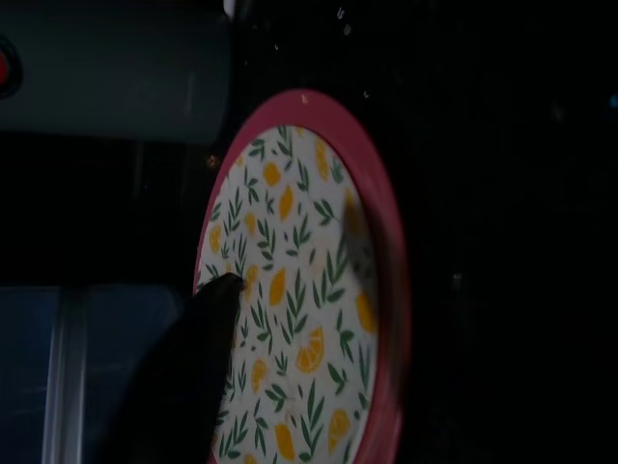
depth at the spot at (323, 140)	5.4 in.
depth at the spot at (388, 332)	4.8 in.
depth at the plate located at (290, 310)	6.6 in.
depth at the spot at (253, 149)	7.8 in.
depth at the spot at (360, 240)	4.7 in.
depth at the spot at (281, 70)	9.3 in.
